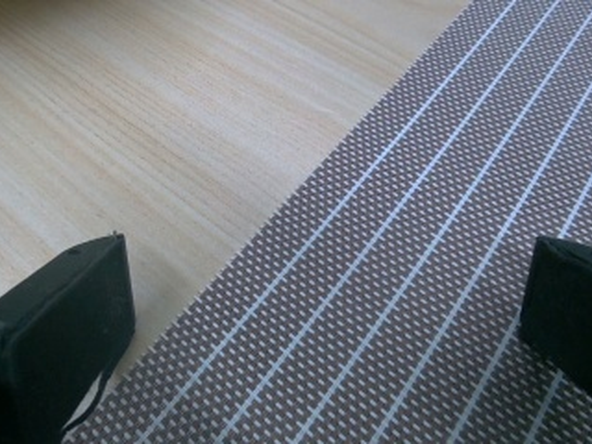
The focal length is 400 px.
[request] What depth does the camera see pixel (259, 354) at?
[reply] 93 millimetres.
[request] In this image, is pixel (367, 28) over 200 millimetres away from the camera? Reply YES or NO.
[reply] NO.
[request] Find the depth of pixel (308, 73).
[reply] 134 millimetres.
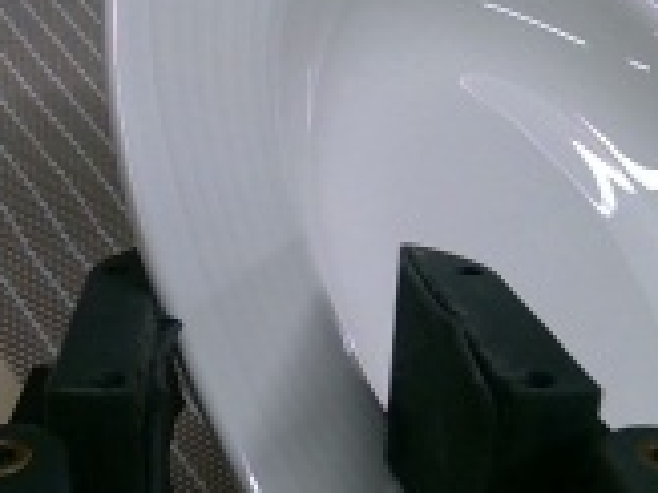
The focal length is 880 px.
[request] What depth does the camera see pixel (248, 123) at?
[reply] 115 millimetres.
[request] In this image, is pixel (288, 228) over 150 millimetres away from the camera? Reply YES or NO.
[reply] NO.
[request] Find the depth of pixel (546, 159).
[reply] 210 millimetres.
